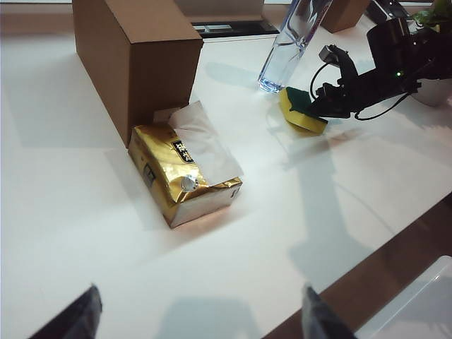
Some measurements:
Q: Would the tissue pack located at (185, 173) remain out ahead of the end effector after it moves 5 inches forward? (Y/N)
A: Y.
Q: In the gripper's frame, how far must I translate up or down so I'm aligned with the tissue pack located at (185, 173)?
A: Down by 0.116 metres.
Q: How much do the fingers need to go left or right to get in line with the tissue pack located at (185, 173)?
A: Left by 0.051 metres.
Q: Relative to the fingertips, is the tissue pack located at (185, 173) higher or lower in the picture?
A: Higher.
